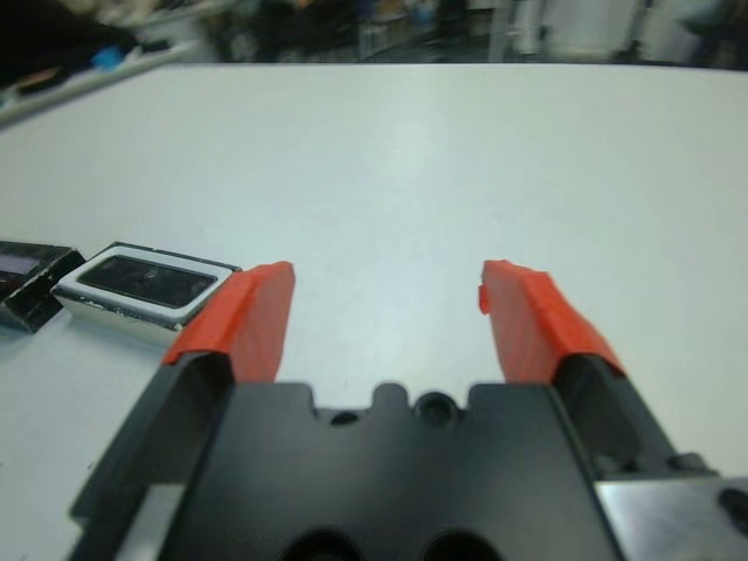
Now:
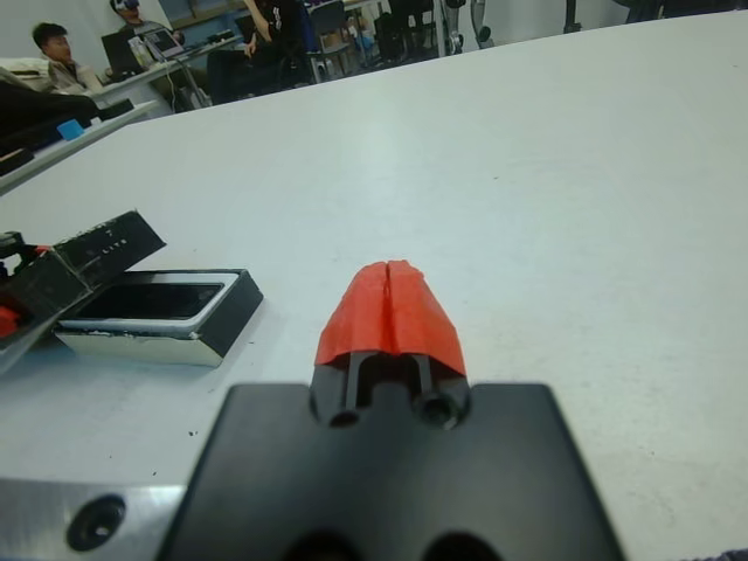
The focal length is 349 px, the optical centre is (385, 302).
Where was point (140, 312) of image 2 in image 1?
[135, 291]
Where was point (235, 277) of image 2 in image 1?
[229, 273]
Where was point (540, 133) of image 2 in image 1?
[557, 177]
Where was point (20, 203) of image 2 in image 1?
[43, 134]
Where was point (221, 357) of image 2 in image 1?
hidden
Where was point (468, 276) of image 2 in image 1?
[446, 318]
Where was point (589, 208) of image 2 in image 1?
[579, 272]
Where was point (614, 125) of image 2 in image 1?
[630, 184]
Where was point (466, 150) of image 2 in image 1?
[482, 178]
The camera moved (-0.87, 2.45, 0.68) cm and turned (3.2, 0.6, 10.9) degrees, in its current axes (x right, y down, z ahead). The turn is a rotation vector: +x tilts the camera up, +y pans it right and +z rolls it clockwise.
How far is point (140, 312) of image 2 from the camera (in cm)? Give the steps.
Same point in image 1: (135, 291)
Lens distortion: small
Corrected for the turn = (135, 291) rotated by (-3.2, -0.6, -10.9) degrees = (133, 359)
Disparity in y = 359 − 312 = 47 px
Pixels from centre = 359 − 302 = 57 px
Depth = (focal length × move down − pixels from centre × move ahead) / disparity = (349 × 2.45 − 57 × 0.68) / 47 = (855.05 − 38.76) / 47 = 816.29 / 47 = 17.4 cm
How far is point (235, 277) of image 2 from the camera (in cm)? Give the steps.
Same point in image 1: (229, 273)
Lens distortion: small
Corrected for the turn = (229, 273) rotated by (-3.2, -0.6, -10.9) degrees = (224, 323)
Disparity in y = 323 − 277 = 46 px
Pixels from centre = 323 − 302 = 21 px
Depth = (focal length × move down − pixels from centre × move ahead) / disparity = (349 × 2.45 − 21 × 0.68) / 46 = (855.05 − 14.28) / 46 = 840.77 / 46 = 18.3 cm
